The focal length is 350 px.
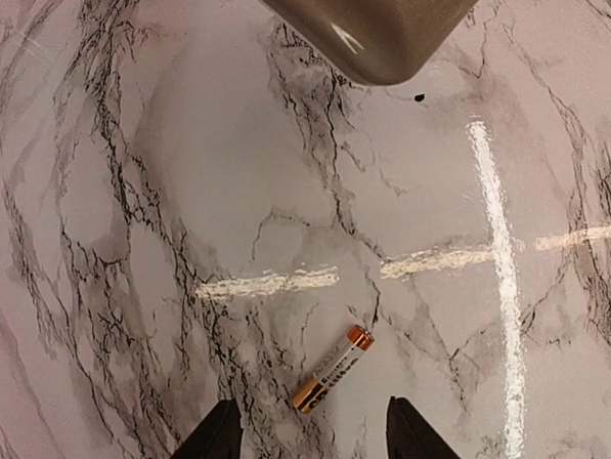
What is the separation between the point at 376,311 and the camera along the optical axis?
0.451 feet

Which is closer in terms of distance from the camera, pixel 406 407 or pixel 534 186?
pixel 406 407

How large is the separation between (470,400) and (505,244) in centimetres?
7.0

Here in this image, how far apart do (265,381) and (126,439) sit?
0.310 ft

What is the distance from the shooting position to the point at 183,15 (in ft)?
0.560

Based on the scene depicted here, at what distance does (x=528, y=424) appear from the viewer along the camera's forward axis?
0.393 feet

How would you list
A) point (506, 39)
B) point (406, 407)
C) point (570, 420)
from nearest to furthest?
point (406, 407)
point (570, 420)
point (506, 39)

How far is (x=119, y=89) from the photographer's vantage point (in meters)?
0.171

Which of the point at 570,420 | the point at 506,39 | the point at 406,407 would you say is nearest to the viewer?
the point at 406,407

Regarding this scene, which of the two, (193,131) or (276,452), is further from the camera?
(193,131)

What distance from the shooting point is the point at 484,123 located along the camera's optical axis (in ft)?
0.454

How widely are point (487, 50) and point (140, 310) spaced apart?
216mm

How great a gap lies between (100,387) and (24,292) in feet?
0.277

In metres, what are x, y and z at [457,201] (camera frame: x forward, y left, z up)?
(0.137, -0.065, 0.012)

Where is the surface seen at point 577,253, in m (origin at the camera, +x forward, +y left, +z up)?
(0.125, -0.125, -0.010)

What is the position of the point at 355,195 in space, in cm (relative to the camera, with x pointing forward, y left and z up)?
(14.4, -2.1, 1.4)

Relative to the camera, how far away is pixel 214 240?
0.497 feet

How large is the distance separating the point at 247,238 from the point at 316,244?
31mm

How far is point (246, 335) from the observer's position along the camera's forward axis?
145 millimetres

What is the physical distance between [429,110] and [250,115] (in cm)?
8.3

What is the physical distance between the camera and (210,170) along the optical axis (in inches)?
6.12

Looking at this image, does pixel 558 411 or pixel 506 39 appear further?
pixel 506 39

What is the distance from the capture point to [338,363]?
0.129 metres
